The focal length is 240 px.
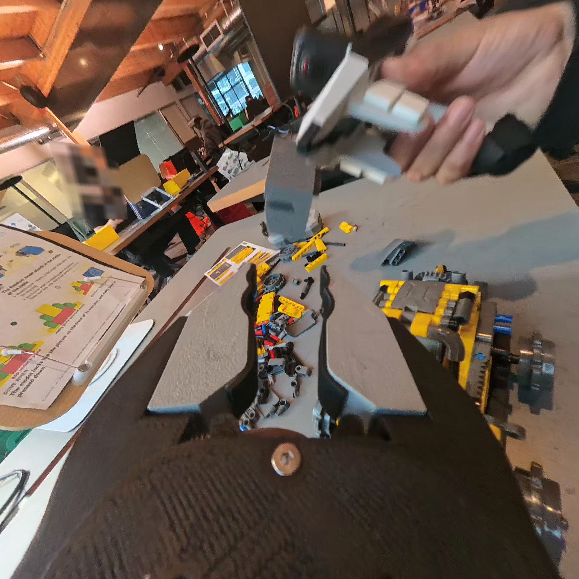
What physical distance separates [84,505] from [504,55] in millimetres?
275

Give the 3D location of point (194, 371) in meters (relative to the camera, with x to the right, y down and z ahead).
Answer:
(-0.028, 0.024, 0.072)

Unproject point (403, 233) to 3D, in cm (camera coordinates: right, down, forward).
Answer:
(15.9, -7.8, 34.0)

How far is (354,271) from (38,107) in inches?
301.51

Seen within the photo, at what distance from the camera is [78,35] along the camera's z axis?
3797 mm

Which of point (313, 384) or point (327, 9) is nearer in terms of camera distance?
point (313, 384)

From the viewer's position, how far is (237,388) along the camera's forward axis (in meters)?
0.069

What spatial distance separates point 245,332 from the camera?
86 millimetres

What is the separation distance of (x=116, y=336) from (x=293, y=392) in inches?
13.30

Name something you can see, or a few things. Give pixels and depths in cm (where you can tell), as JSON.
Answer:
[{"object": "printed sheet", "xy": [62, 313], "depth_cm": 38.7}, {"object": "booklet", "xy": [238, 260]}, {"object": "grey table", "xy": [469, 213], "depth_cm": 30.5}]

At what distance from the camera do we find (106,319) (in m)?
0.412

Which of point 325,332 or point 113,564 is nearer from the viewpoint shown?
point 113,564

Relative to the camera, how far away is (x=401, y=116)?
0.443 ft

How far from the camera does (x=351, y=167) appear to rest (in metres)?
0.164

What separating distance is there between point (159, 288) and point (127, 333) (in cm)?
218.6

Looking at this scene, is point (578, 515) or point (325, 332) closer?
point (325, 332)

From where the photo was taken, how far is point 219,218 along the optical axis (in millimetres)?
2580

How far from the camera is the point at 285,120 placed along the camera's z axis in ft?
10.502
